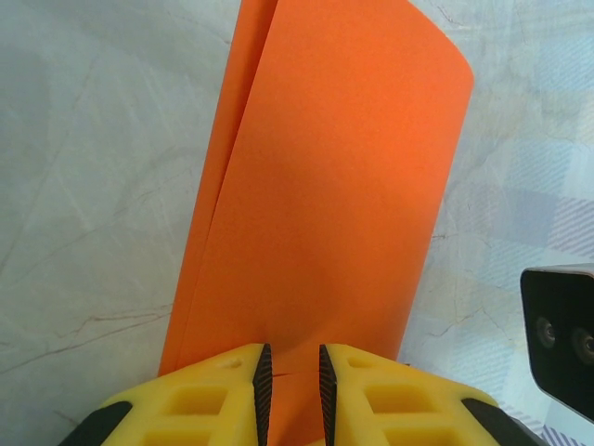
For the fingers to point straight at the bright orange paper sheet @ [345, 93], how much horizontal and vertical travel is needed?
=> 0.5in to the right and 2.4in up.
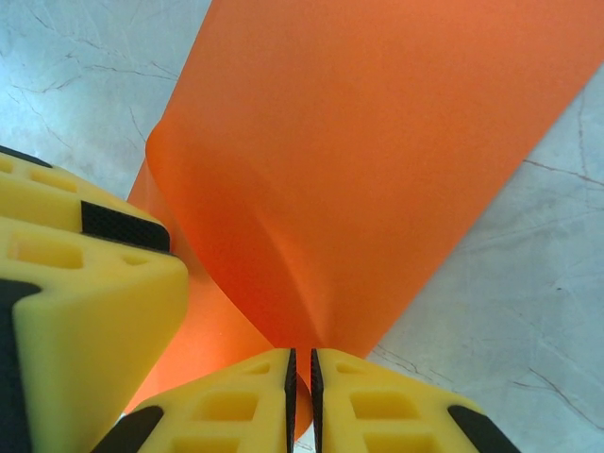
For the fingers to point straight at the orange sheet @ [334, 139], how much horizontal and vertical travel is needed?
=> 0.3in to the right and 2.0in up.
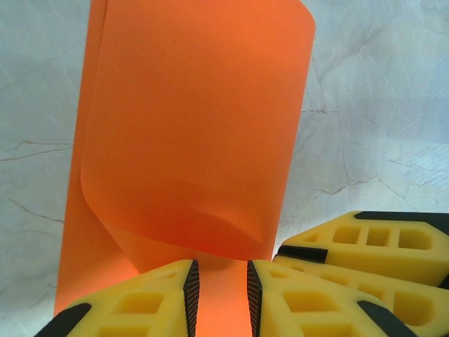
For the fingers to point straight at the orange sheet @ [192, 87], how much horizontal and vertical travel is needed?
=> 0.4in to the left and 2.2in up.
